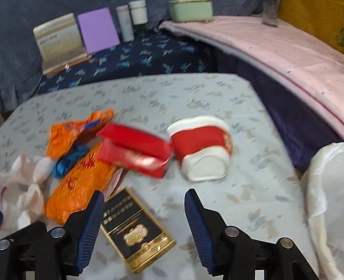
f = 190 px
**Question:** Is the spot at (259,138) less than 0.5 metres from the camera?
**Answer:** yes

**Question:** Is the spot at (138,20) less than 0.6 metres from the camera?
**Answer:** no

**Question:** Is the spot at (59,144) less than 0.2 metres from the camera?
**Answer:** no

**Question:** Is the spot at (11,118) less than 0.3 metres from the camera?
**Answer:** no

